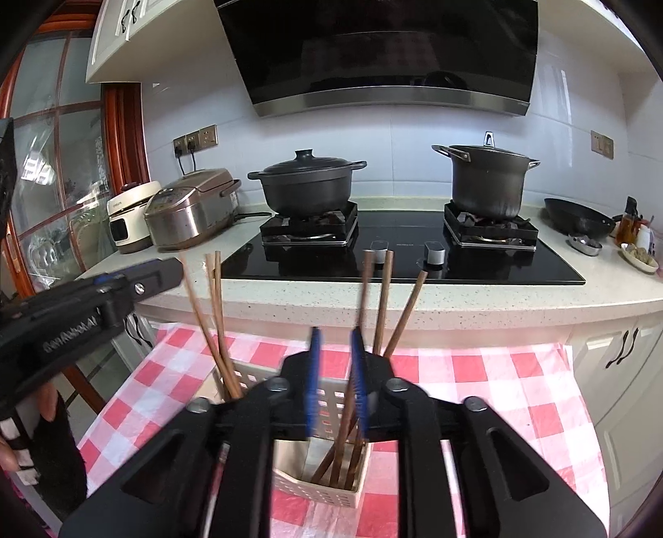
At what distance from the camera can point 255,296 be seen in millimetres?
423

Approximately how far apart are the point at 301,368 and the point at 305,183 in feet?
1.628

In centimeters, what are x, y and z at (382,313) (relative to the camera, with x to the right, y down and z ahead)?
(3.2, 2.6, 16.2)

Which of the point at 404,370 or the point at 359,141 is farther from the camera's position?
the point at 359,141

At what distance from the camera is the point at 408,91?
0.595 metres

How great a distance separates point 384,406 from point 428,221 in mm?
692

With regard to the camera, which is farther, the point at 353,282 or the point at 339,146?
the point at 339,146

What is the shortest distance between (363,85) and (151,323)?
36.27 inches

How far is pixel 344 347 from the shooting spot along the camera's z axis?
42.1 cm

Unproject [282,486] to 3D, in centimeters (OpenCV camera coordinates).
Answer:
(-4.9, 20.8, 18.1)

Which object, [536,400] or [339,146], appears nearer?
[536,400]

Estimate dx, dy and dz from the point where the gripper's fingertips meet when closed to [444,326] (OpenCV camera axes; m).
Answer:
(0.167, 0.043, 0.224)

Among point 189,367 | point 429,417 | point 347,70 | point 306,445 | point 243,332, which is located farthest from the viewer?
point 347,70

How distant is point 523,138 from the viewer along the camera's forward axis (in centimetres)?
63.5

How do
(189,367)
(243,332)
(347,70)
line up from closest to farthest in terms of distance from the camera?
1. (189,367)
2. (243,332)
3. (347,70)

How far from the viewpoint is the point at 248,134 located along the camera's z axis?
843 mm

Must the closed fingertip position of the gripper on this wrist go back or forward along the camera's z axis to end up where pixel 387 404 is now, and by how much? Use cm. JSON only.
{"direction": "back", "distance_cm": 5.4}

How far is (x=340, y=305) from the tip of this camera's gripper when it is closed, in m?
0.249

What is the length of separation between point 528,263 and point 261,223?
79.2cm

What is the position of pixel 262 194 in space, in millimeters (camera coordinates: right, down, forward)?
(-279, -314, 958)

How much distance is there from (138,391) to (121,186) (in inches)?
44.59

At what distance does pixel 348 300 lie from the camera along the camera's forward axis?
389 millimetres

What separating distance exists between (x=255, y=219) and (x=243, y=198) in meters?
0.174

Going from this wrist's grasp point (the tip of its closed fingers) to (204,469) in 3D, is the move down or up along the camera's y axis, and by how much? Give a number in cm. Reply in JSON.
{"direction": "down", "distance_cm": 1.7}

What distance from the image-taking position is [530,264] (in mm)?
419

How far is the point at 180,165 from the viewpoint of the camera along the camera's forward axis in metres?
0.945

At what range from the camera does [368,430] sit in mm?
66
